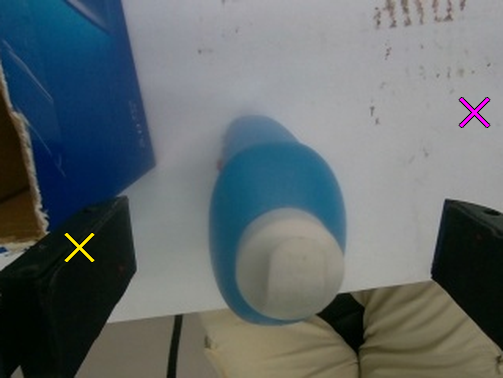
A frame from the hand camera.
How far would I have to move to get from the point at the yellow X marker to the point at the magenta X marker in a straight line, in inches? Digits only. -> 12.4
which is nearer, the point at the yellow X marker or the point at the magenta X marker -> point at the yellow X marker
